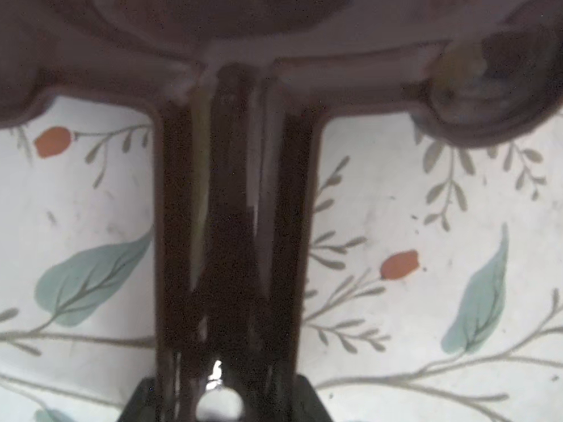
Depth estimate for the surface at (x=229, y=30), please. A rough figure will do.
7 cm
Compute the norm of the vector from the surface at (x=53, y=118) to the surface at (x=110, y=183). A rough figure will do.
2 cm
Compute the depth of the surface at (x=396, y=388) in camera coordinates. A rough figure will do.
11 cm
